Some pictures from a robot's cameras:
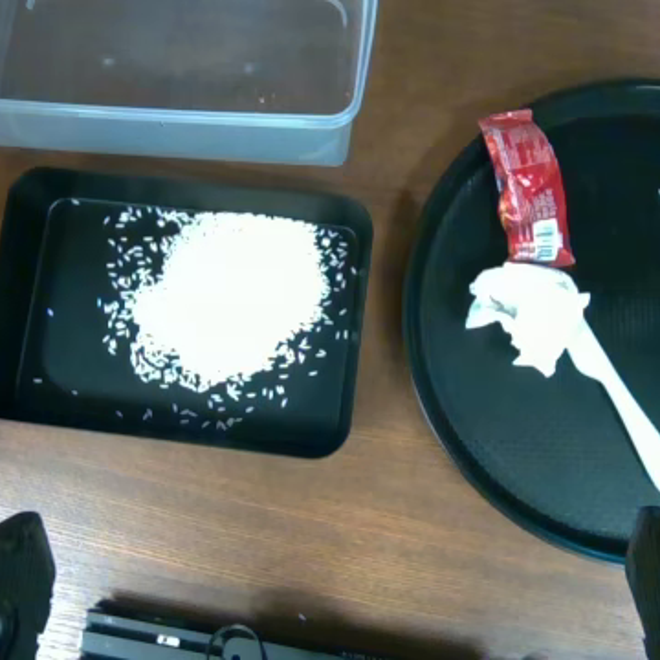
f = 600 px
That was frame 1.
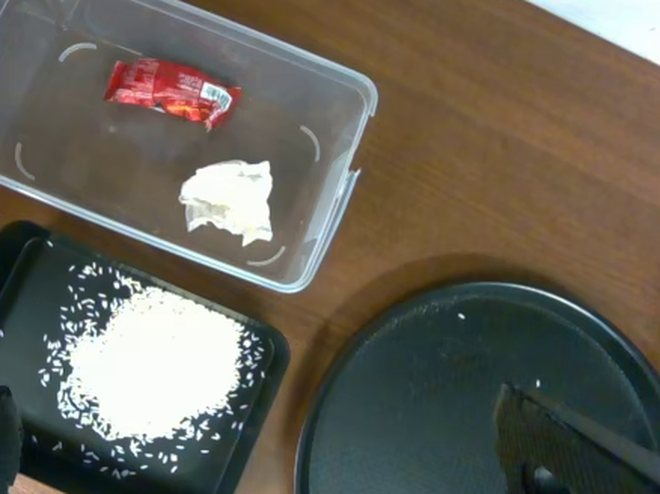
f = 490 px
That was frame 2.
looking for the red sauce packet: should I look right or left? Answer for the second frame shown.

left

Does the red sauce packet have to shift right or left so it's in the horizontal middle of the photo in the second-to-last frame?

left

